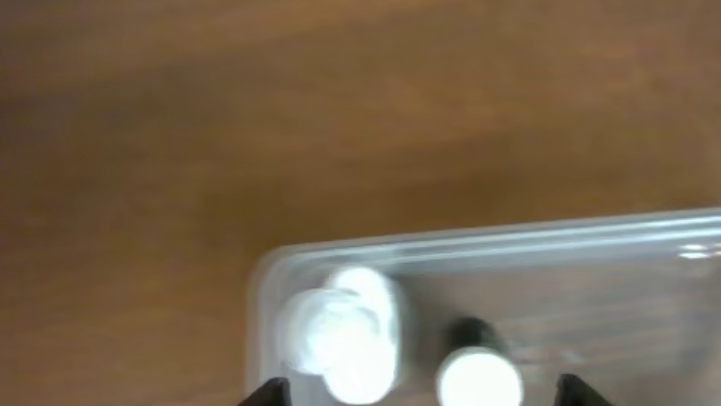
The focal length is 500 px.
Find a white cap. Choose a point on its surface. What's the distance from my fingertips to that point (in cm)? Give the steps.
Where the fingertips would meet: at (423, 402), depth ≈ 9.5 cm
White cap: at (479, 379), depth ≈ 19.7 cm
Ahead = object depth - fingertip depth = 19.7 - 9.5 = 10.2 cm
Right of the fingertips ≈ 2.1 cm
Down from the fingertips ≈ 2.7 cm
Total distance = sqrt(ahead^2 + right^2 + down^2) = sqrt(10.2^2 + 2.1^2 + 2.7^2) = 10.8 cm
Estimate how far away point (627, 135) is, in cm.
33.5
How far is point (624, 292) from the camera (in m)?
0.315
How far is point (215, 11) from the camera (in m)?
0.372
